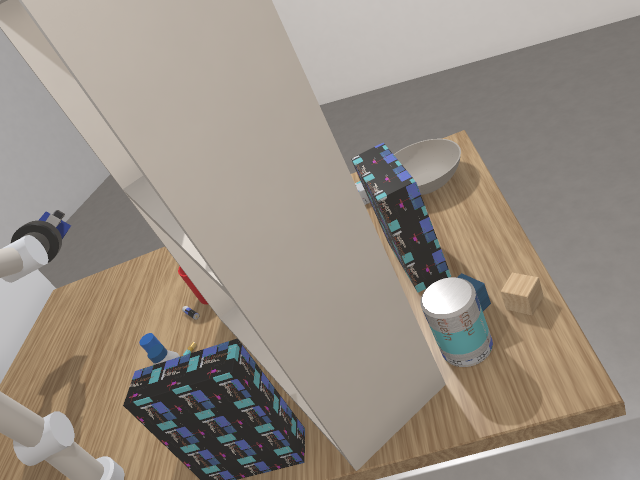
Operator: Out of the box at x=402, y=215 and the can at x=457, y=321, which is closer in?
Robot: The can.
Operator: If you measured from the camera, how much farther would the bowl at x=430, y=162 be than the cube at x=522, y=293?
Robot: 411 mm.
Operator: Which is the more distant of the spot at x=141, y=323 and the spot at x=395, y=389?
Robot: The spot at x=141, y=323.
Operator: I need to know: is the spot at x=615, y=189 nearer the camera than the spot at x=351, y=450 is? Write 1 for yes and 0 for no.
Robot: 0
